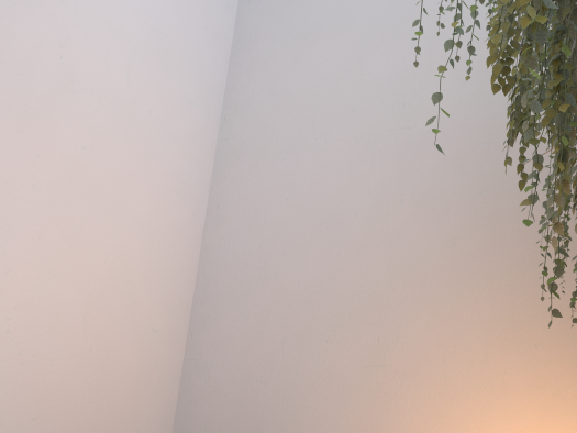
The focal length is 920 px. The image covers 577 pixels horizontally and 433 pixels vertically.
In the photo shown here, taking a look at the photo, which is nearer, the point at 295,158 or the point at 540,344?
the point at 540,344

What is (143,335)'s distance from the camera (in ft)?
11.4

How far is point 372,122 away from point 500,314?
924 millimetres

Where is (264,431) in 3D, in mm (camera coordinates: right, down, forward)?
(-66, 774, 3400)

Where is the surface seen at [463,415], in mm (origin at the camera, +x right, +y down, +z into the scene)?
(587, 666, 3015)

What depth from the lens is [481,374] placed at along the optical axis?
302cm

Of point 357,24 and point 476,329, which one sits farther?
point 357,24

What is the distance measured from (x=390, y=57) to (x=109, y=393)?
156 cm

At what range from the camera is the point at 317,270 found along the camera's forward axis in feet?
11.4

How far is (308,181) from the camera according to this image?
3.59 m

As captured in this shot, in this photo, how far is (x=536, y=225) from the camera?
305cm

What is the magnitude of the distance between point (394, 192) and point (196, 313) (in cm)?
91

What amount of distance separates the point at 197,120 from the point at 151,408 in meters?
1.10

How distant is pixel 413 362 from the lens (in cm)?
316

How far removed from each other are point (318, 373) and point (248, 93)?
119 centimetres

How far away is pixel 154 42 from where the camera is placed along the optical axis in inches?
141

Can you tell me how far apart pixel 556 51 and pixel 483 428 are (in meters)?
1.70

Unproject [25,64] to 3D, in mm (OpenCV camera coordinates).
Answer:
(-778, -458, 3082)

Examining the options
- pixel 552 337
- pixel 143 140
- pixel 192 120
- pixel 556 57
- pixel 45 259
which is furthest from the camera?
pixel 192 120

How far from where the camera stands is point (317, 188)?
3561mm

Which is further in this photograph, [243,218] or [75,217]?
[243,218]

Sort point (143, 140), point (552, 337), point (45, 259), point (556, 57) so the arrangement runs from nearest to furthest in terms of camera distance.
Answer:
point (556, 57)
point (552, 337)
point (45, 259)
point (143, 140)

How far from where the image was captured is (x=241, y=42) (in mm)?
3941
